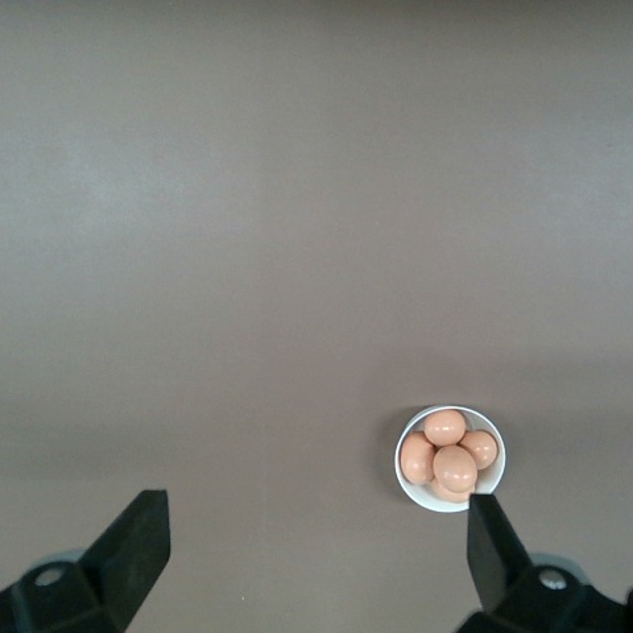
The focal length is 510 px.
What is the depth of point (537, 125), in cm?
54.0
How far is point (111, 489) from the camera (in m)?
0.59
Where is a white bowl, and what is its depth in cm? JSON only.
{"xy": [489, 478], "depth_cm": 55.0}
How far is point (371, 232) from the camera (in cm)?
55.2
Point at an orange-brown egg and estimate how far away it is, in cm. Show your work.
Position in the image: (416, 451)
Edge pixels: (417, 431), (417, 484)
Apparent size = 484 - 431 = 53 px
Actual size ≈ 5.5 cm
Depth = focal length · actual size / apparent size = 510 · 5.5 / 53 = 52.9 cm
